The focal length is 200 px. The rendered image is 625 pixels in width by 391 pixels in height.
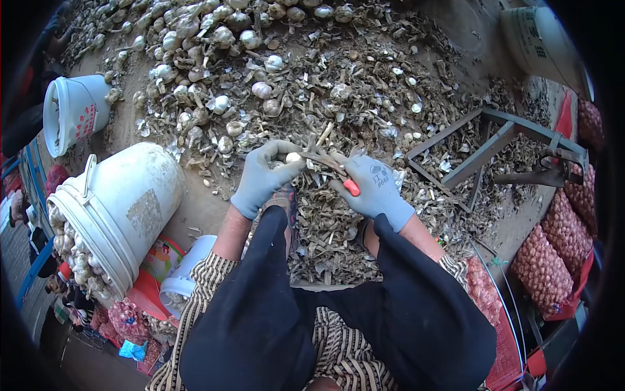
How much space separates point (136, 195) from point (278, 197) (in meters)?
0.357

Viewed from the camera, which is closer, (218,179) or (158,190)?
(158,190)

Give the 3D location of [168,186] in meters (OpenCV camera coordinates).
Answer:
(-0.373, -0.024, 0.463)

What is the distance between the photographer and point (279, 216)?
0.339m

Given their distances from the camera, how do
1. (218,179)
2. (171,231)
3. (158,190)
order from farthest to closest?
(171,231), (218,179), (158,190)

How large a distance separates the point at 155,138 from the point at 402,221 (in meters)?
0.695

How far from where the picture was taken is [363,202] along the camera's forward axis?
33.3 centimetres

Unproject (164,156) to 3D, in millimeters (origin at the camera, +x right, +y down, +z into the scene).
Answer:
(-409, -114, 475)

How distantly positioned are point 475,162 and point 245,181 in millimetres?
557

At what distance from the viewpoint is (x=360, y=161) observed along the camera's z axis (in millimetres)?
356

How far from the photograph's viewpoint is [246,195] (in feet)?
1.014

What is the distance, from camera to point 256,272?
0.214 m

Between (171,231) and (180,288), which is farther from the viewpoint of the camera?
(171,231)

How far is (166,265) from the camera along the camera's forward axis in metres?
0.577

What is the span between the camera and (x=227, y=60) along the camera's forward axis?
1.203 ft

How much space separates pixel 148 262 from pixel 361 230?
73.7cm

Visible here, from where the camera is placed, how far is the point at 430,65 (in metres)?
0.361

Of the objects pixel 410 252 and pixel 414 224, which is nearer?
pixel 410 252

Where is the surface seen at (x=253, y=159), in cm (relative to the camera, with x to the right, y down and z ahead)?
(-8.1, -5.7, 31.2)

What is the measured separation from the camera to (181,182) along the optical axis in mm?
538

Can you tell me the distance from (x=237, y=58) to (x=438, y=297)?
1.814 ft

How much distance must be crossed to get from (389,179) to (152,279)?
75.4cm

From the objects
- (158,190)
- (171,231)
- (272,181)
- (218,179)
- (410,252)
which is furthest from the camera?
(171,231)
